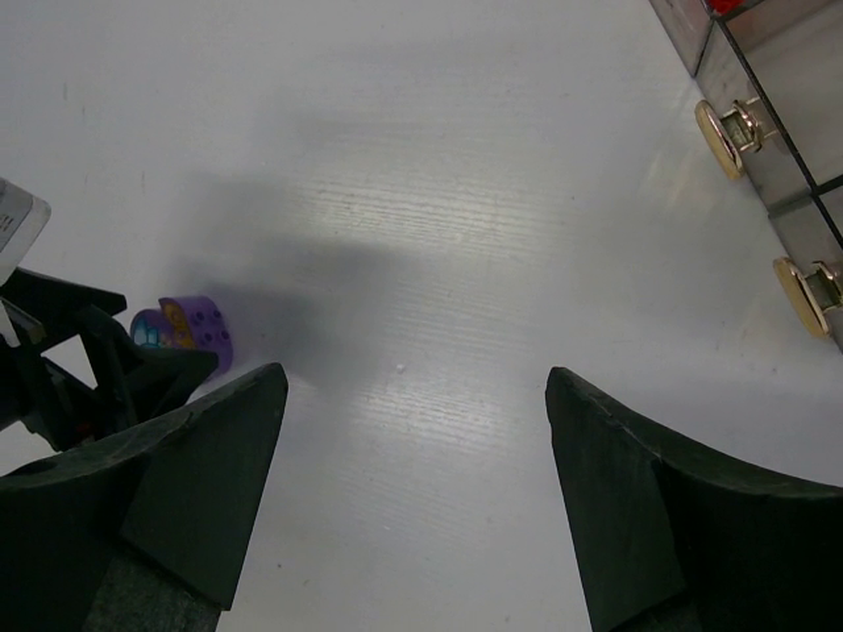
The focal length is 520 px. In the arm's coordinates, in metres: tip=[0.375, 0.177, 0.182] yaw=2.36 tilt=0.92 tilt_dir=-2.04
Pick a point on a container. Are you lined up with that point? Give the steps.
Container: at (776, 119)
Spot straight below the gripper: (530, 340)
Offset right in the picture ≈ 0.108 m
Offset up in the picture ≈ 0.092 m
Picture right, in the arm's axes = (cos(yaw), sin(yaw)) = (cos(2.36), sin(2.36)) = (-0.710, 0.704)
Picture up, in the arm's axes = (-sin(yaw), cos(yaw)) = (-0.704, -0.710)
Move = offset right × picture right + offset up × picture up = 0.108 × (-0.710, 0.704) + 0.092 × (-0.704, -0.710) = (-0.141, 0.011) m
Goal = tip + move = (0.375, 0.177) + (-0.141, 0.011) = (0.234, 0.188) m
Length of the move = √((-0.141)² + 0.011²) = 0.141 m
Lined up (within 0.02 m)? 0.141 ≥ 0.02, so no
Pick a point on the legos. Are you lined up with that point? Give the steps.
Legos: at (196, 329)
Spot straight below the gripper: (530, 340)
Offset right in the picture ≈ -0.220 m
Offset up in the picture ≈ 0.003 m
Picture right, in the arm's axes = (cos(yaw), sin(yaw)) = (cos(2.36), sin(2.36)) = (-0.710, 0.704)
Picture up, in the arm's axes = (-sin(yaw), cos(yaw)) = (-0.704, -0.710)
Move = offset right × picture right + offset up × picture up = -0.220 × (-0.710, 0.704) + 0.003 × (-0.704, -0.710) = (0.154, -0.157) m
Goal = tip + move = (0.375, 0.177) + (0.154, -0.157) = (0.529, 0.020) m
Length of the move = √(0.154² + (-0.157)²) = 0.220 m
Lined up (within 0.02 m)? 0.220 ≥ 0.02, so no
